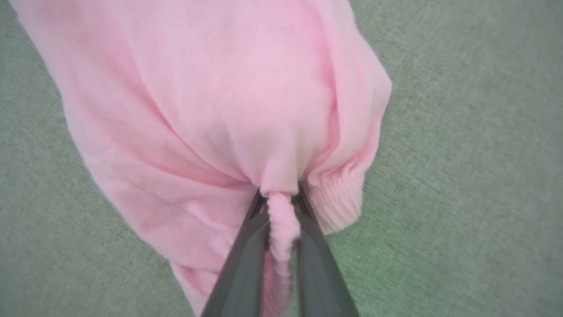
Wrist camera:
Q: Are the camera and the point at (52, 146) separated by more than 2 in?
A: Yes.
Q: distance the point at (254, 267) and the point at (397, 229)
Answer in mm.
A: 76 mm.
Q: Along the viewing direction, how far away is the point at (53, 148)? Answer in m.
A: 0.111 m.
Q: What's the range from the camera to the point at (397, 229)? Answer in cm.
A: 10.2 cm.
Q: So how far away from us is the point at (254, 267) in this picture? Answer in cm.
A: 6.0 cm.
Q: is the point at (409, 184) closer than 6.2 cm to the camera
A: No.
